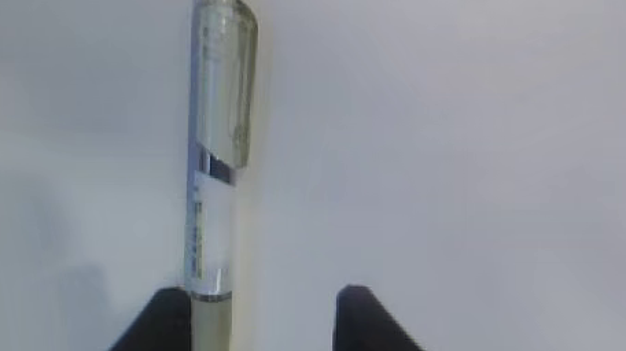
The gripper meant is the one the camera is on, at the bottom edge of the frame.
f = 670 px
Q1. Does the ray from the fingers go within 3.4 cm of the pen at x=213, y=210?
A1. Yes

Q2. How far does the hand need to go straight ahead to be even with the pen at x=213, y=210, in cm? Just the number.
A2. 6.5

